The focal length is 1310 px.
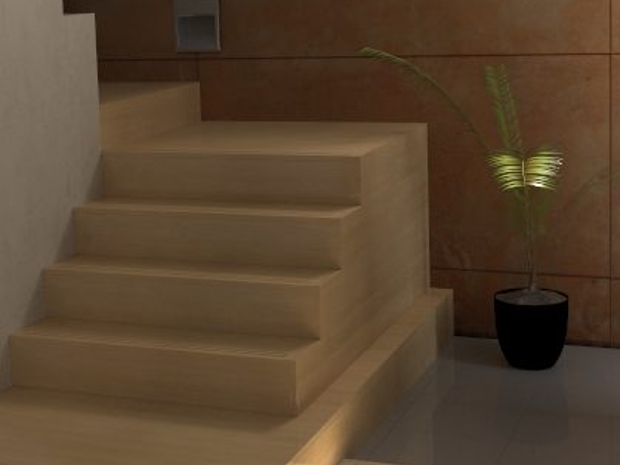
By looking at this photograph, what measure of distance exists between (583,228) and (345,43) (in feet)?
4.13

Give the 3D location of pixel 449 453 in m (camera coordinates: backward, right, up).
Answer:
(-4.47, 0.45, -0.72)

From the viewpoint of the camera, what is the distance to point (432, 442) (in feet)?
15.0

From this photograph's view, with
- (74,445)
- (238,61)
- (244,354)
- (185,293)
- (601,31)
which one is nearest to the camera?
(74,445)

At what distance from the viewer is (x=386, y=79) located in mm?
5702

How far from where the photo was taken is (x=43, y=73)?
464 cm

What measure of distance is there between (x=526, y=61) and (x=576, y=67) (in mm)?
200

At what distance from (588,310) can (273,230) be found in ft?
5.37

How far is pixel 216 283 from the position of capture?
4.49 metres

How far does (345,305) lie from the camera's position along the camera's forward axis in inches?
183

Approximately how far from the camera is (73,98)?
4855 mm

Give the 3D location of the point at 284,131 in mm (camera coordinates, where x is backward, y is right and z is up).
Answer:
(-5548, -107, 428)

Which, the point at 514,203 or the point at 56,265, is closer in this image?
the point at 56,265

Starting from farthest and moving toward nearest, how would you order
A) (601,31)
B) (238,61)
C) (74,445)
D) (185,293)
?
(238,61) > (601,31) > (185,293) > (74,445)

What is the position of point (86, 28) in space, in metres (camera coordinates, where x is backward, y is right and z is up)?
(-4.93, -0.85, 0.78)

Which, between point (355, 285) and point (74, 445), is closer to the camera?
point (74, 445)

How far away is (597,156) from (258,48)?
1521 mm

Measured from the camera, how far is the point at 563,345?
535 centimetres

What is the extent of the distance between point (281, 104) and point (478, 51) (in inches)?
35.6

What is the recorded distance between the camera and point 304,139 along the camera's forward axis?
5249mm

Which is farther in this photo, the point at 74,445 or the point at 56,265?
the point at 56,265

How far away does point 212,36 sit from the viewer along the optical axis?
5.92 metres

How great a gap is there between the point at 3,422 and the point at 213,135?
5.75ft
